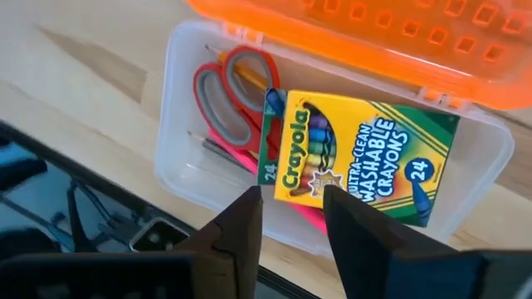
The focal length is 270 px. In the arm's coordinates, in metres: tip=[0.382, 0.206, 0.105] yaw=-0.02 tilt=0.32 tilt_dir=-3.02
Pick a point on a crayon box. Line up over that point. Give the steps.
Crayon box: pixel (353, 159)
Where the gripper would land: (321, 140)
Gap right in the picture ≈ 0.020 m
Gap up in the picture ≈ -0.009 m
Picture right, in the arm's axes = (cos(yaw), sin(yaw)) = (cos(-0.02), sin(-0.02)) = (1.000, -0.020)
Picture up, in the arm's axes = (-sin(yaw), cos(yaw)) = (0.020, 1.000)
Move = gap right * picture right + gap up * picture up = 0.020 * (1.000, -0.020) + (-0.009) * (0.020, 1.000) = (0.020, -0.009) m
New position = tip + move = (0.382, 0.206) + (0.020, -0.009) = (0.402, 0.197) m
Distance to move = sqrt(0.020^2 + (-0.009)^2) = 0.022 m
Lined up already (within 0.02 m)? 0.022 >= 0.02, so no
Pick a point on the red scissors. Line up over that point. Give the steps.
Red scissors: pixel (233, 87)
Where the gripper would land: (321, 140)
Gap right in the picture ≈ -0.075 m
Gap up in the picture ≈ 0.023 m
Picture right, in the arm's axes = (cos(yaw), sin(yaw)) = (cos(-0.02), sin(-0.02)) = (1.000, -0.020)
Picture up, in the arm's axes = (-sin(yaw), cos(yaw)) = (0.020, 1.000)
Move = gap right * picture right + gap up * picture up = -0.075 * (1.000, -0.020) + 0.023 * (0.020, 1.000) = (-0.075, 0.025) m
New position = tip + move = (0.382, 0.206) + (-0.075, 0.025) = (0.307, 0.231) m
Distance to move = sqrt((-0.075)^2 + 0.025^2) = 0.079 m
Lined up already (within 0.02 m)? 0.079 >= 0.02, so no
